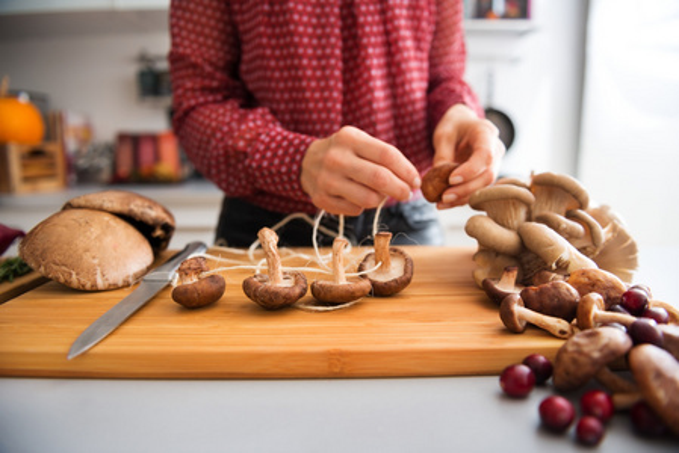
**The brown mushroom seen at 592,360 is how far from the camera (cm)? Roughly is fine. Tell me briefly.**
Maybe 40 cm.

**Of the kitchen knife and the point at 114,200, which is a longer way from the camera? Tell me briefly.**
My answer is the point at 114,200.

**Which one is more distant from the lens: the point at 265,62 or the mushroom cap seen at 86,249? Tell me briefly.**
I think the point at 265,62.

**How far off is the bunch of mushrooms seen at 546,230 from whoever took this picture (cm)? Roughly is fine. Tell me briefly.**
Looks like 54 cm.

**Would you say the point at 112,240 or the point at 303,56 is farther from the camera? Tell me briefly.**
The point at 303,56 is farther.

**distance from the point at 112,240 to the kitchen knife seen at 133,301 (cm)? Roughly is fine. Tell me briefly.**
They're about 9 cm apart.

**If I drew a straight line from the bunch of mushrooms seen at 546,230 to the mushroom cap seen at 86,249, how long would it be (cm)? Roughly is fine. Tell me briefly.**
~43 cm

